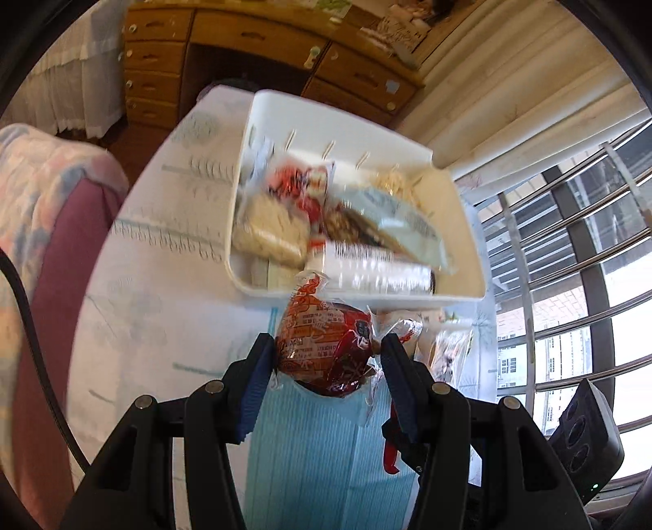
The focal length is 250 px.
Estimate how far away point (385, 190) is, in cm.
36.0
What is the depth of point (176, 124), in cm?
85.0
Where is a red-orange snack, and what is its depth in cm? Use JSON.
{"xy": [322, 341], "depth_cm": 10.1}
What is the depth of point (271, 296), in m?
0.170
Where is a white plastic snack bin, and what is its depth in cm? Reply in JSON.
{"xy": [316, 133], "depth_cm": 30.7}
